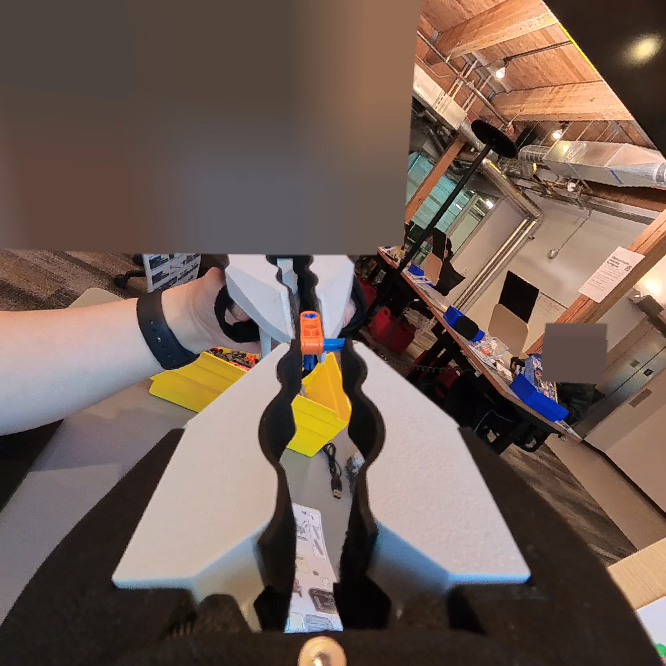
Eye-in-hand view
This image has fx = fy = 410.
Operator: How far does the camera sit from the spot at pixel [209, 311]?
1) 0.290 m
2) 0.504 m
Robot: 1)
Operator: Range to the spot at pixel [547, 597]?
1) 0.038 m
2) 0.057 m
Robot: 2)
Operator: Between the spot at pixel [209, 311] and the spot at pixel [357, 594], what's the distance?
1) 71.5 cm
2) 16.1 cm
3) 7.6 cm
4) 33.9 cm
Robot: 4)
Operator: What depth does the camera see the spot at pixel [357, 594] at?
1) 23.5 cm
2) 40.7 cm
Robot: 2)
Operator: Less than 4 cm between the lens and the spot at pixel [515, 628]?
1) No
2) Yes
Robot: 1)
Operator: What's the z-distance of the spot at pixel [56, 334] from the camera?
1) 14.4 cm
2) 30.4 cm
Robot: 2)
